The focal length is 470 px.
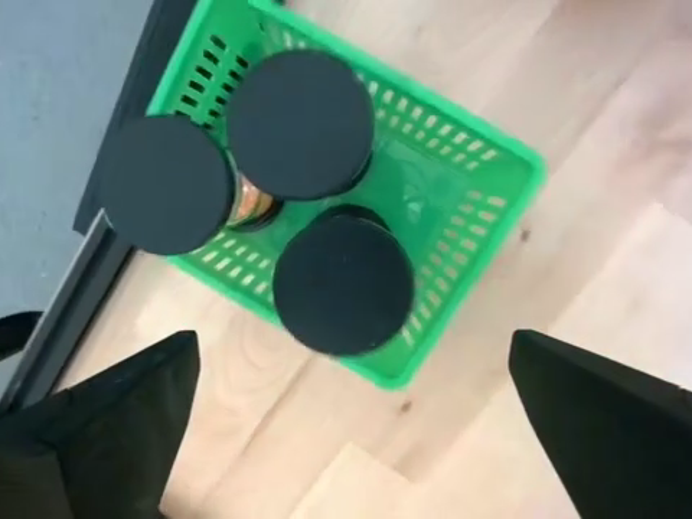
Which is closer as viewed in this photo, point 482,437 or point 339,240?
point 339,240

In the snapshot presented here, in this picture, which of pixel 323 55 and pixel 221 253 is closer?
pixel 323 55

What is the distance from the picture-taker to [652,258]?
9.42 inches

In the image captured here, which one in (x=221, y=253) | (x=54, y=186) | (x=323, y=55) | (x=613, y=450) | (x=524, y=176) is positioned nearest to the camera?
(x=613, y=450)

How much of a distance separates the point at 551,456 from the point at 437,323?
10.0 centimetres

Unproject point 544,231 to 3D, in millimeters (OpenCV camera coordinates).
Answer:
(98, -14, 240)

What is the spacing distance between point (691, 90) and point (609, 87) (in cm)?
3.5

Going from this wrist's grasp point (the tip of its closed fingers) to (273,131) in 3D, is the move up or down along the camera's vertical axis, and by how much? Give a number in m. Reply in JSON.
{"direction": "up", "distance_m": 0.059}

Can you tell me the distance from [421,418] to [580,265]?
0.374 ft

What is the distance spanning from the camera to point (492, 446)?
0.26 m

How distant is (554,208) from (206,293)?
186 millimetres

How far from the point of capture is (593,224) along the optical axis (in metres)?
0.24

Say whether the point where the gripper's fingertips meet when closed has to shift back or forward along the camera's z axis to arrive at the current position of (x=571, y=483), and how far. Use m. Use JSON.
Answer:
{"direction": "back", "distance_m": 0.020}

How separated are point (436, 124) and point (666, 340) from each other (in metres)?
0.17

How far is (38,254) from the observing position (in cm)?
94.4

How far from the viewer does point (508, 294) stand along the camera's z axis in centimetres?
24.5

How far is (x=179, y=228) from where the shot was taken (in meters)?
0.14

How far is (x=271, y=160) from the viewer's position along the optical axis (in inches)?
5.55

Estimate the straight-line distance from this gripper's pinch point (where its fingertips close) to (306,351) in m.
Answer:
0.15

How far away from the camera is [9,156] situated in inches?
35.70

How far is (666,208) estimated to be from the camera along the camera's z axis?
0.772 ft

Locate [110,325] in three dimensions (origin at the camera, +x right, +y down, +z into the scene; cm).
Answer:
(-13.8, 3.8, 26.3)

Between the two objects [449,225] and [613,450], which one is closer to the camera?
[613,450]

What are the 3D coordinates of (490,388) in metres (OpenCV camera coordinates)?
(0.076, 0.069, 0.253)

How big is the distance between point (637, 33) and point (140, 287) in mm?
280

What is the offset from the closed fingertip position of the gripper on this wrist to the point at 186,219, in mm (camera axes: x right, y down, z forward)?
(-51, -33, 33)

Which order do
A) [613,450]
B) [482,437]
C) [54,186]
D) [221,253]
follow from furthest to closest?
[54,186] > [482,437] > [221,253] > [613,450]
